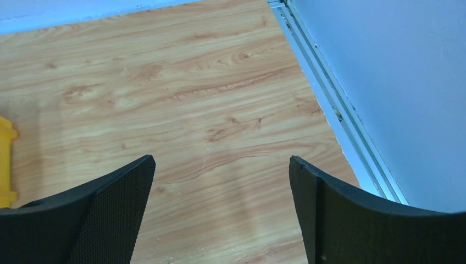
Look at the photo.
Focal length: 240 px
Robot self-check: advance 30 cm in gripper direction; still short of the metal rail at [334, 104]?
No

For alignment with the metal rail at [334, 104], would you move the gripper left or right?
Right

